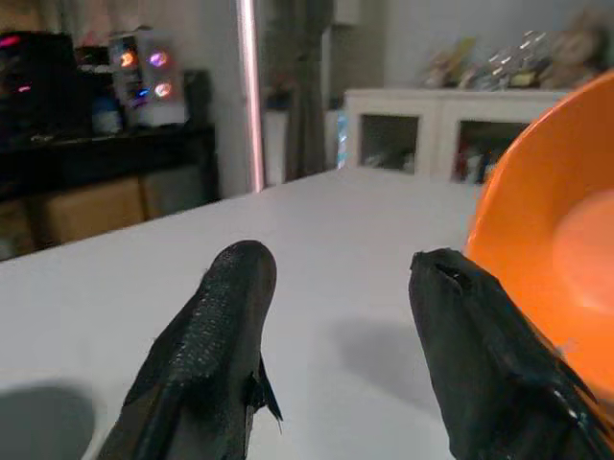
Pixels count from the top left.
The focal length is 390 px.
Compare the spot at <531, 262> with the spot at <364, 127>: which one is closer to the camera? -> the spot at <531, 262>
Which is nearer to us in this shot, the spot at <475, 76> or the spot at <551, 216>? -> the spot at <551, 216>
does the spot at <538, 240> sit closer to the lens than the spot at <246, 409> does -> no
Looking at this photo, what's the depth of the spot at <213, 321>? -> 6.5 cm
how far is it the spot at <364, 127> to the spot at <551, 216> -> 106.1 cm
